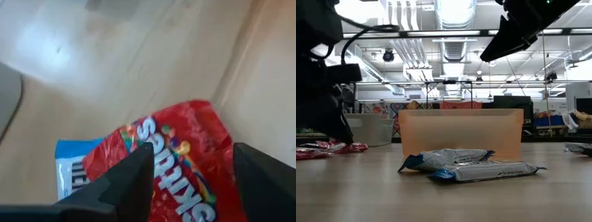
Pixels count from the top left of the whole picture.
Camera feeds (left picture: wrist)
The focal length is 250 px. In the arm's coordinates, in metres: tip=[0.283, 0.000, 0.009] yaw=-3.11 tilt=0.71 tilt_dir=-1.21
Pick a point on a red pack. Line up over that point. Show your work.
Red pack: at (177, 172)
Going straight down, the gripper lands at: (198, 155)
Error right in the image ≈ -0.009 m
Error up in the image ≈ -0.008 m
Image right, in the arm's axes = (cos(yaw), sin(yaw)) = (cos(-3.11), sin(-3.11)) = (-1.000, -0.032)
Image up, in the arm's axes = (-sin(yaw), cos(yaw)) = (0.032, -1.000)
Move = error right × image right + error up × image up = -0.009 × (-1.000, -0.032) + (-0.008) × (0.032, -1.000) = (0.009, 0.008) m
Goal = tip + move = (0.283, 0.000) + (0.009, 0.008) = (0.292, 0.008) m
Distance to move = √(0.009² + 0.008²) = 0.012 m
Lined up before the move (within 0.02 m)? 0.012 < 0.02, so yes
